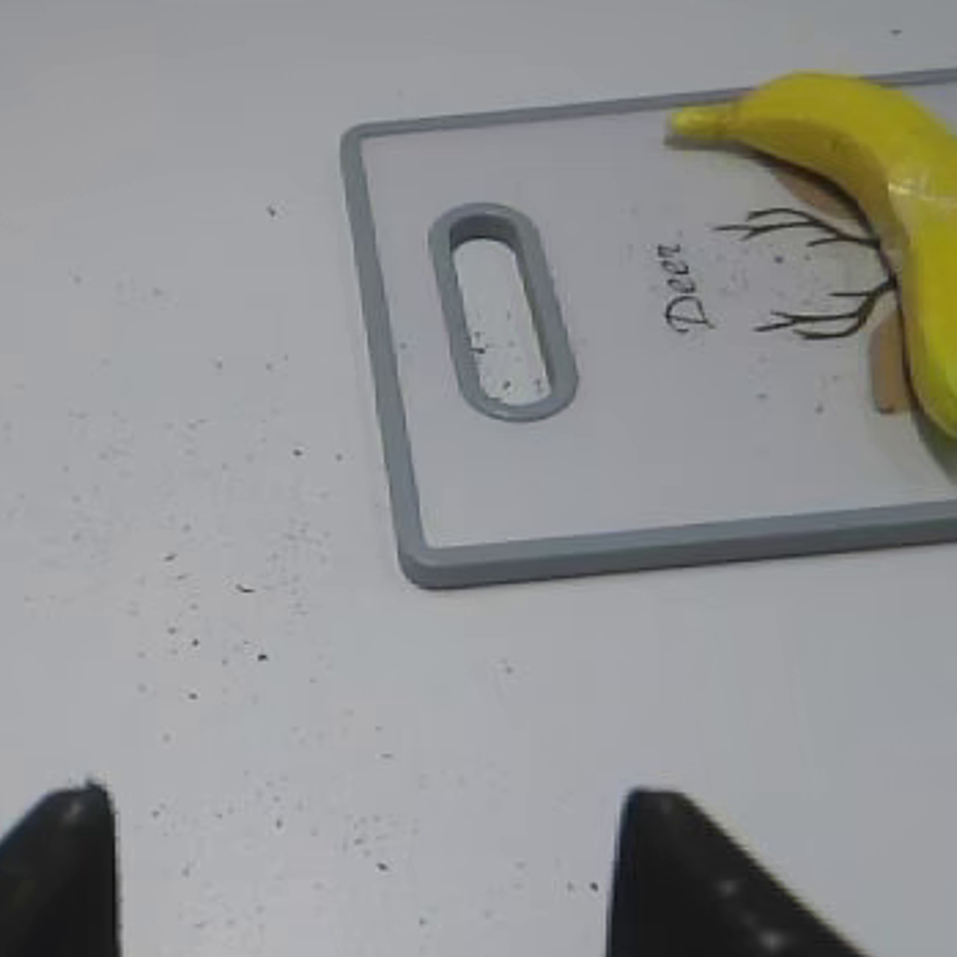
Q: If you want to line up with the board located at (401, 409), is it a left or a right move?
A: right
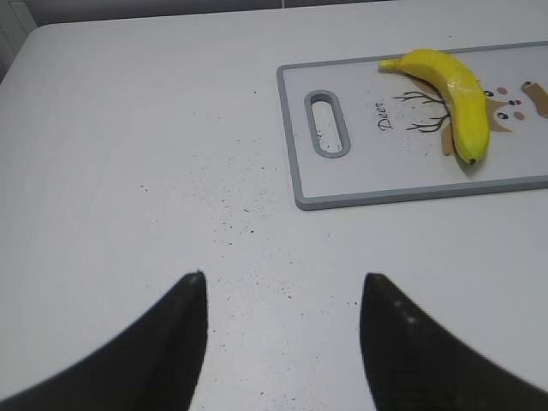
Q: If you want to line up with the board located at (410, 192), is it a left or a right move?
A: right
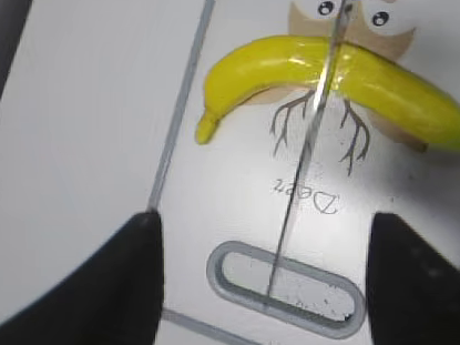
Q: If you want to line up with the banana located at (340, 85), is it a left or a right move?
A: right
